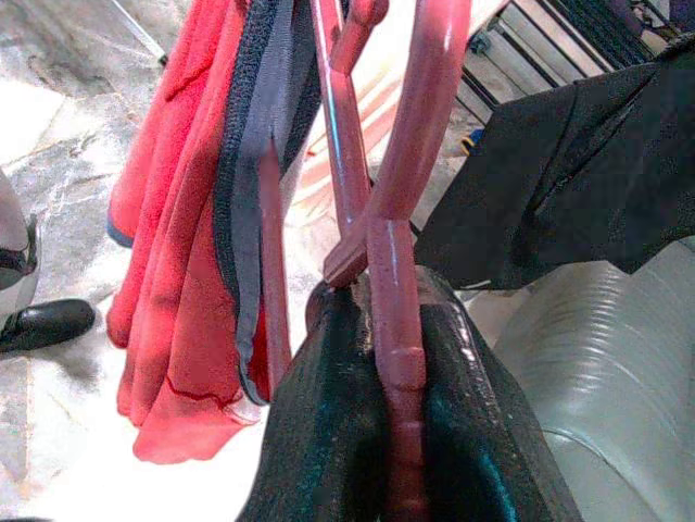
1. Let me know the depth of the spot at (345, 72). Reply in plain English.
The spot at (345, 72) sits 11.2 centimeters from the camera.
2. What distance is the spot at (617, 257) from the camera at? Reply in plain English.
The spot at (617, 257) appears at a camera distance of 49.7 centimeters.
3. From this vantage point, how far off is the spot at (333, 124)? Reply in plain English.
Measured from the camera, the spot at (333, 124) is 10.3 centimeters away.
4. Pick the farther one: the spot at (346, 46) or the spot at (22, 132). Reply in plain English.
Measured from the camera, the farther of the spot at (346, 46) and the spot at (22, 132) is the spot at (22, 132).
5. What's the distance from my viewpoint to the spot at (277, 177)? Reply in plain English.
From where the picture was taken, the spot at (277, 177) is about 15.4 centimeters away.
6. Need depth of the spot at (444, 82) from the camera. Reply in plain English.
From where the picture was taken, the spot at (444, 82) is about 5.5 centimeters away.
